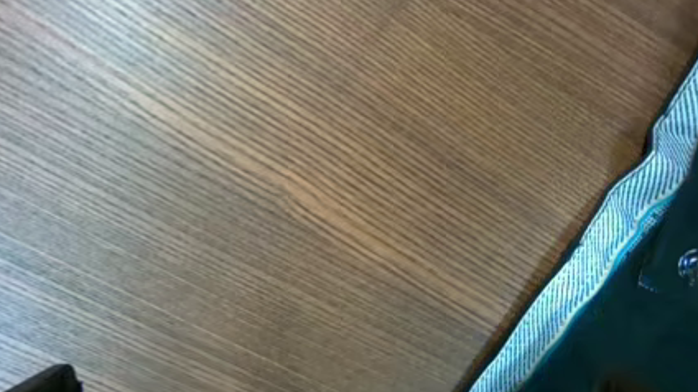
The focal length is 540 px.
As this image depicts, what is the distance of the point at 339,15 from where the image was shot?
0.207m

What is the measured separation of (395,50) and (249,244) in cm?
9.6

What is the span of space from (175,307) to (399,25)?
142mm

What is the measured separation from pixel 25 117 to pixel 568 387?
24.6 cm

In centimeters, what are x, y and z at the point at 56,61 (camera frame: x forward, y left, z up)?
(19.6, 10.8, 5.0)

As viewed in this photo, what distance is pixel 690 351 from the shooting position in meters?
0.235

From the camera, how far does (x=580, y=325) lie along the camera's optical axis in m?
0.228

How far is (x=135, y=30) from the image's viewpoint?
19.8cm

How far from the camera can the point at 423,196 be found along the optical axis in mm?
219

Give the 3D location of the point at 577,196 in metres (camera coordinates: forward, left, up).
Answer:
(0.227, -0.096, 0.000)

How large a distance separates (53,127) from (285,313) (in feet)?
0.374

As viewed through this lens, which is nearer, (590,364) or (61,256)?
(61,256)

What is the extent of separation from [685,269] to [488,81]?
118 mm

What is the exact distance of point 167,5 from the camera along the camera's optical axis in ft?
0.653

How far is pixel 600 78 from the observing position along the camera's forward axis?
0.731 ft

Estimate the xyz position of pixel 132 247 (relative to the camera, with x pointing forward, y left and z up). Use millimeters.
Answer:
(206, 84, -20)

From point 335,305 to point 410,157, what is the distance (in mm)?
68

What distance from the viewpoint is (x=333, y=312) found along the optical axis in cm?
21.9

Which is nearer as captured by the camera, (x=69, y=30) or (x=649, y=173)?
(x=69, y=30)

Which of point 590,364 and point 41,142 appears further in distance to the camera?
point 590,364

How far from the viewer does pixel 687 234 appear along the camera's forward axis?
8.94 inches
